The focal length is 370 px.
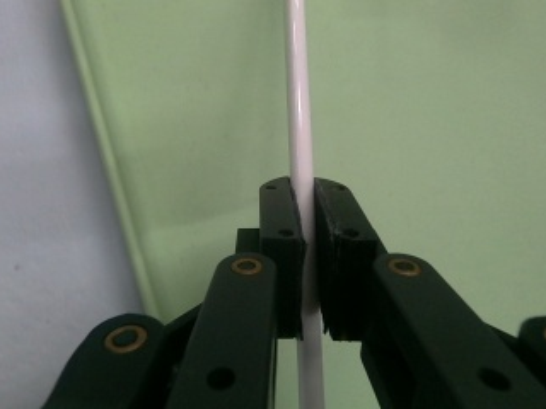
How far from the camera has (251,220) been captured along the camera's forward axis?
135 millimetres

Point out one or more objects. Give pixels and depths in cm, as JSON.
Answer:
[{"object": "chopstick", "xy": [299, 120], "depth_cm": 10.6}, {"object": "tray", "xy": [456, 128], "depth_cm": 19.7}]

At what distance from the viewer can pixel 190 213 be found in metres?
0.125

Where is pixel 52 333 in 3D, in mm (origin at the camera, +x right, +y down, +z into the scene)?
(-66, 38, 108)

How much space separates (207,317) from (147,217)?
68 millimetres

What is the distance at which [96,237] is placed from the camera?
0.117 metres

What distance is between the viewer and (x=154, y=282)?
115mm

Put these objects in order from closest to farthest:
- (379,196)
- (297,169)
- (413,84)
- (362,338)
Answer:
(362,338)
(297,169)
(379,196)
(413,84)

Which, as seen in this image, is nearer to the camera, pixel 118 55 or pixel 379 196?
pixel 118 55

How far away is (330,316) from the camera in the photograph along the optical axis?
8.3 cm

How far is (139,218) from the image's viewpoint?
0.116 meters

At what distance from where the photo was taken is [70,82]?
0.398 ft

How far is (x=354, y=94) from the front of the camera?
0.169 metres

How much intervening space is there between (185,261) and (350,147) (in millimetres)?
87

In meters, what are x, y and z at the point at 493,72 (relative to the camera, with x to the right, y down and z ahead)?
(0.131, -0.078, 0.220)

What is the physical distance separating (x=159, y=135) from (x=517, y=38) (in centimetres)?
24.1

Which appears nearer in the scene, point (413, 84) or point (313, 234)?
point (313, 234)

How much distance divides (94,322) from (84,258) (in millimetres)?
20
